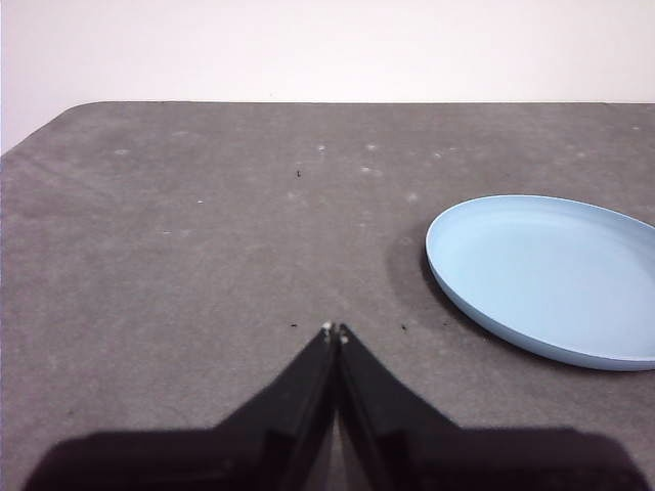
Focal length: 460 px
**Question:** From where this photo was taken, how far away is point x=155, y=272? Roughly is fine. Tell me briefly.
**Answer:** The camera's distance to point x=155, y=272 comes out to 35 cm.

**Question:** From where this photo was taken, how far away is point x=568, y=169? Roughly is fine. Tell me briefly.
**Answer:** The camera's distance to point x=568, y=169 comes out to 54 cm.

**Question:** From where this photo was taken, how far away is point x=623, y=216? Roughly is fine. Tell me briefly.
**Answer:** The camera's distance to point x=623, y=216 comes out to 39 cm.

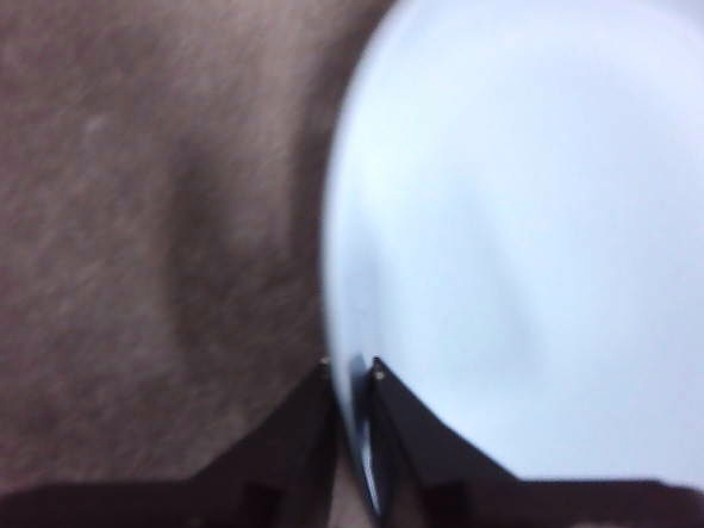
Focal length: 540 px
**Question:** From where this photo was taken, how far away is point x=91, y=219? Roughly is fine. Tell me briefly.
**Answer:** The camera's distance to point x=91, y=219 comes out to 13 cm.

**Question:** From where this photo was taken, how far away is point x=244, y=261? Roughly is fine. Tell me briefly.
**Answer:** The camera's distance to point x=244, y=261 comes out to 14 cm.

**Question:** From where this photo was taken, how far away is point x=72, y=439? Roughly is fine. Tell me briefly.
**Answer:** The camera's distance to point x=72, y=439 comes out to 13 cm.

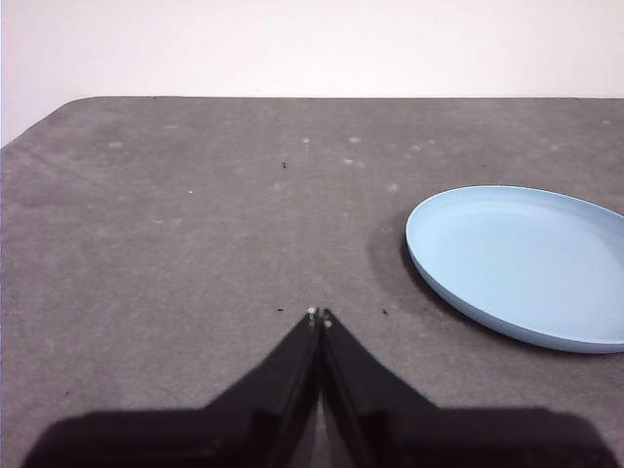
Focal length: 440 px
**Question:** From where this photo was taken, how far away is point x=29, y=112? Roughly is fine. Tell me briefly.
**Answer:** The camera's distance to point x=29, y=112 comes out to 74 cm.

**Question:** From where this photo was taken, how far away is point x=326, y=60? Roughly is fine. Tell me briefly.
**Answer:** The camera's distance to point x=326, y=60 comes out to 73 cm.

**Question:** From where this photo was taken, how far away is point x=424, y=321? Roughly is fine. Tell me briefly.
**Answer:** The camera's distance to point x=424, y=321 comes out to 30 cm.

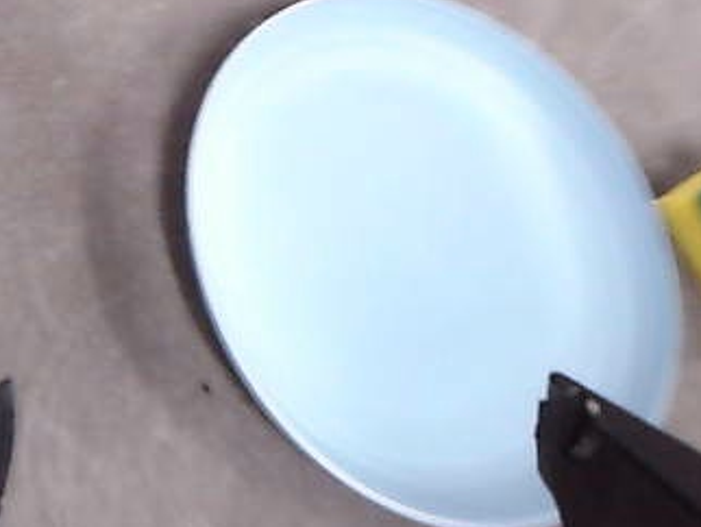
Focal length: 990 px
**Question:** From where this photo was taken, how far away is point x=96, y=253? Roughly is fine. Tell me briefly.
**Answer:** The camera's distance to point x=96, y=253 comes out to 32 cm.

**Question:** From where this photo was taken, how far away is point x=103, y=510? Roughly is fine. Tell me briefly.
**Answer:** The camera's distance to point x=103, y=510 comes out to 30 cm.

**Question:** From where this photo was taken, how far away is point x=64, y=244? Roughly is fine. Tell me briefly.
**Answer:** The camera's distance to point x=64, y=244 comes out to 32 cm.

